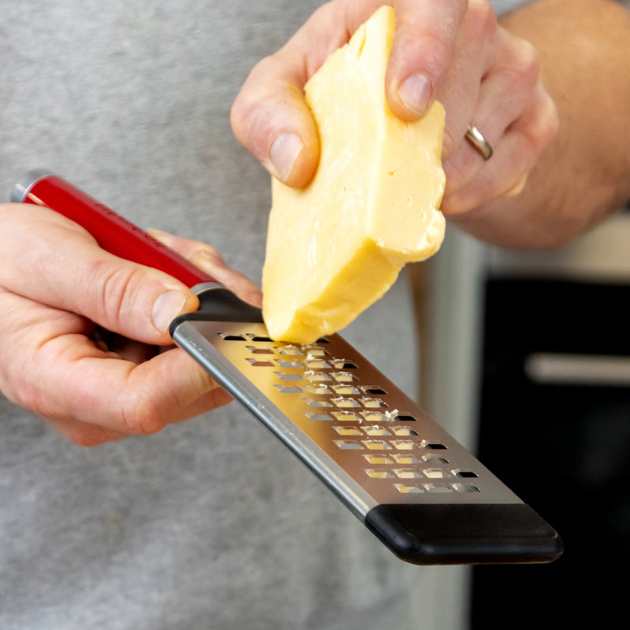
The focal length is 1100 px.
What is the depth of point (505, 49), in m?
0.46
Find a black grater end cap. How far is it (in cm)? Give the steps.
Pixel: (465, 533)
Opposite edges: (366, 525), (561, 541)
Size in pixels = sqrt((561 - 366)^2 + (541 - 525)^2) = 196 px
Actual size: about 5.8 cm
Depth = focal length * actual size / size in pixels = 1100 * 5.8 / 196 = 32.6 cm
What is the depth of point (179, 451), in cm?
57.7
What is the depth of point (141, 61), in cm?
56.0
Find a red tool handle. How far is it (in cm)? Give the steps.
Pixel: (105, 226)
Opposite edges: (20, 179), (213, 281)
Size in pixels = sqrt((213 - 20)^2 + (281 - 179)^2) = 218 px
Actual size: about 9.3 cm
Depth = focal length * actual size / size in pixels = 1100 * 9.3 / 218 = 46.9 cm
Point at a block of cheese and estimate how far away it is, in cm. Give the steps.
Pixel: (352, 198)
Opposite edges: (312, 342), (392, 11)
Size in pixels = sqrt((392 - 312)^2 + (342 - 11)^2) = 341 px
Actual size: about 12.4 cm
Depth = focal length * actual size / size in pixels = 1100 * 12.4 / 341 = 40.0 cm
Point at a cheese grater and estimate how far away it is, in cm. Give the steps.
Pixel: (330, 414)
Opposite edges: (27, 174), (550, 560)
Size in pixels = sqrt((550 - 27)^2 + (560 - 174)^2) = 650 px
Actual size: about 21.9 cm
Depth = focal length * actual size / size in pixels = 1100 * 21.9 / 650 = 37.1 cm
